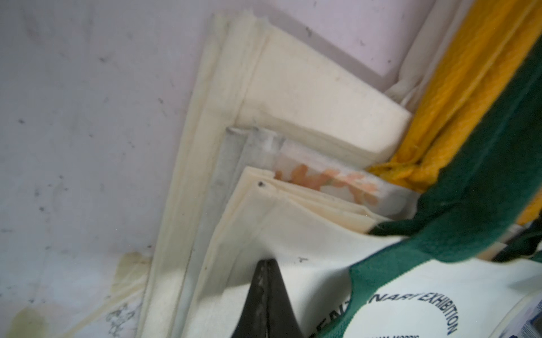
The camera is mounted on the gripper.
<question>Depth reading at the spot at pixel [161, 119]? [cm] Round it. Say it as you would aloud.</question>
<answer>Seven centimetres</answer>
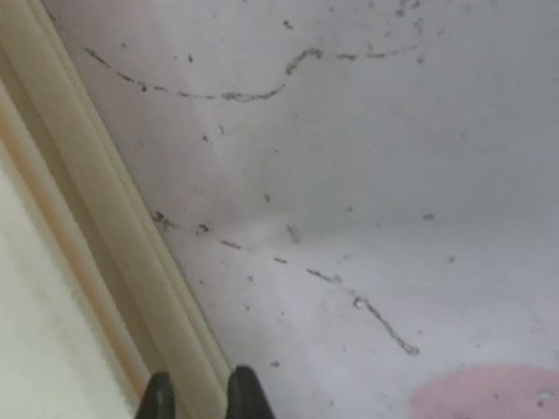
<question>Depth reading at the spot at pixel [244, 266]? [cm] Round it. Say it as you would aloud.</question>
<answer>Thirteen centimetres</answer>
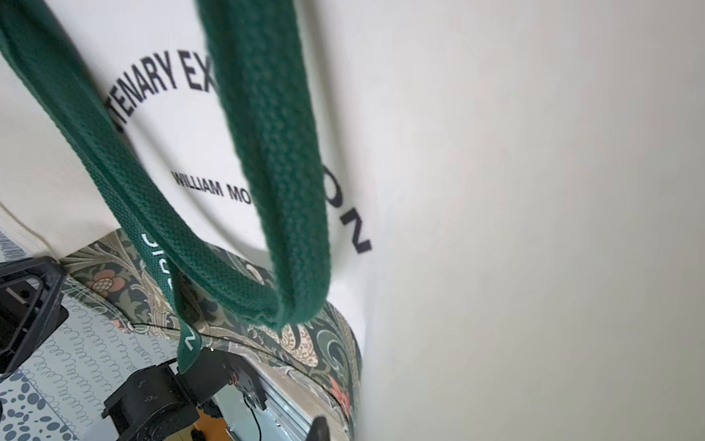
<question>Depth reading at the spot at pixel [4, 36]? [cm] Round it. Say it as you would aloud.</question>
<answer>Thirteen centimetres</answer>
